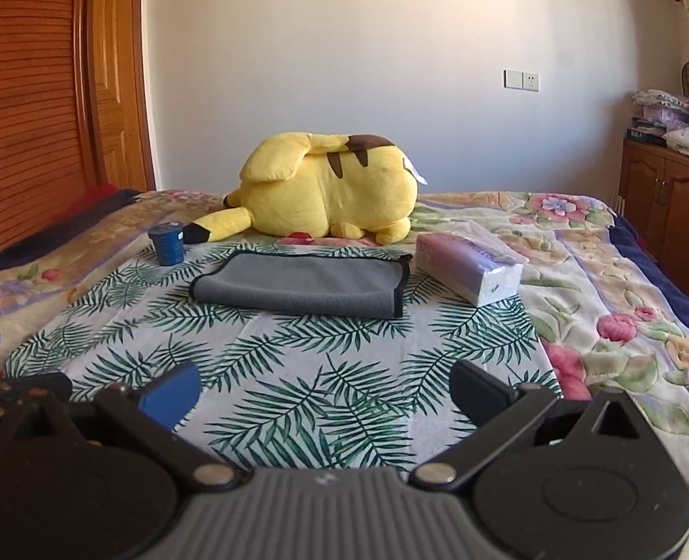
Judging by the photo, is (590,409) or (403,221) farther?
(403,221)

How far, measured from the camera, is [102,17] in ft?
3.96

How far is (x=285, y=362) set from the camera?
1.277 ft

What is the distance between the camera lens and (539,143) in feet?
4.94

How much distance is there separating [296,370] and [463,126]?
153.4 cm

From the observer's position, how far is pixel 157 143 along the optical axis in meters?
1.84

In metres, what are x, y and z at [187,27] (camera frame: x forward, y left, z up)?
(1.511, 0.799, 1.312)

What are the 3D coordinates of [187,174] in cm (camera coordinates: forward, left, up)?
(190.1, 85.9, 58.1)

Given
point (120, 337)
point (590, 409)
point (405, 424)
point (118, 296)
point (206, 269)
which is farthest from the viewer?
point (206, 269)

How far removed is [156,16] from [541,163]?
2.13 m

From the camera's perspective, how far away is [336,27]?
144.5 cm

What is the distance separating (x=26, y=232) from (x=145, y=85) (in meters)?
1.37

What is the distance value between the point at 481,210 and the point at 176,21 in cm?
180.4

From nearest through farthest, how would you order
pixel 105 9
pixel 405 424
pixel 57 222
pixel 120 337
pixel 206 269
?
pixel 405 424 < pixel 120 337 < pixel 206 269 < pixel 57 222 < pixel 105 9

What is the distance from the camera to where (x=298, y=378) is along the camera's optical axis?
0.37m

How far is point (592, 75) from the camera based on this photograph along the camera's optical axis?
4.233 feet

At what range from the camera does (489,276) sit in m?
0.47

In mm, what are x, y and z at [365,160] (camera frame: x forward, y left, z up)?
(737, -44, 241)

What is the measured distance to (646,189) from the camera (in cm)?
122.6

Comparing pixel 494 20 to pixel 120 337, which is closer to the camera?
pixel 120 337

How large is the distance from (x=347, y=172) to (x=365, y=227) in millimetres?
121

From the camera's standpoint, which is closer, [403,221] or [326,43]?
[403,221]

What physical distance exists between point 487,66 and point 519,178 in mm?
544
